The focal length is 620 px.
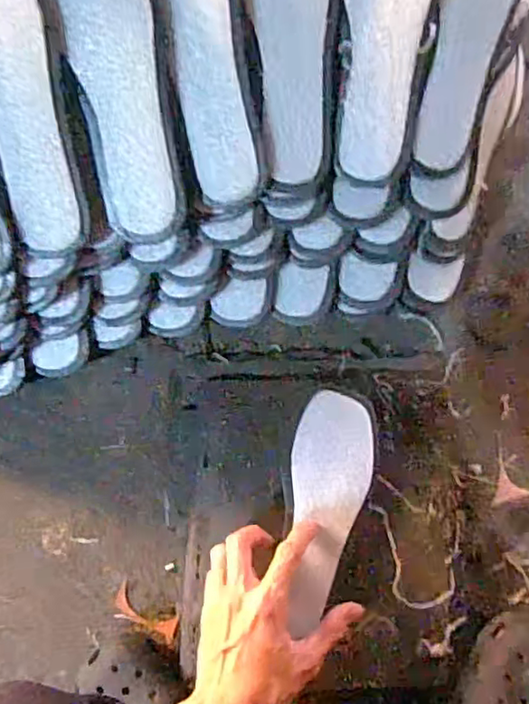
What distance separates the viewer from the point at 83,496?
60.0cm

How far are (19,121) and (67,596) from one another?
0.413 m

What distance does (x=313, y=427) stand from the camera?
0.567 m

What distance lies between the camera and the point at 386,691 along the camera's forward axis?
0.534m

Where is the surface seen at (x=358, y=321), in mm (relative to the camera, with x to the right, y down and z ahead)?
(95, -30, 640)

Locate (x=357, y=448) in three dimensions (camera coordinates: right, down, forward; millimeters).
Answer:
(85, 90, 567)

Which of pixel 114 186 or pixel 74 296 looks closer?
pixel 114 186

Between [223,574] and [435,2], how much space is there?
472 millimetres

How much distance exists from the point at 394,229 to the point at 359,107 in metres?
0.114

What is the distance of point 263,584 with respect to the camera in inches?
18.51

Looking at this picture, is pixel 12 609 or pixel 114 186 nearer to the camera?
pixel 114 186

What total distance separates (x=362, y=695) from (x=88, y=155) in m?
0.513

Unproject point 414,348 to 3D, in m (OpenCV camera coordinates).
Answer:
(0.152, -0.002, 0.637)

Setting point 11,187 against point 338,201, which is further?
point 338,201

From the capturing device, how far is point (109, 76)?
465 millimetres

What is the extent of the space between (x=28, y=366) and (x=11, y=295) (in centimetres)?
11.0

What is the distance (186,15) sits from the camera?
0.466 m

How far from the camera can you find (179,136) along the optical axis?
48.8cm

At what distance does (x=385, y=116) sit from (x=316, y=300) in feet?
0.596

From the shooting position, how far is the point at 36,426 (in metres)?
0.596

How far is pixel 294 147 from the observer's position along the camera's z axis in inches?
20.18
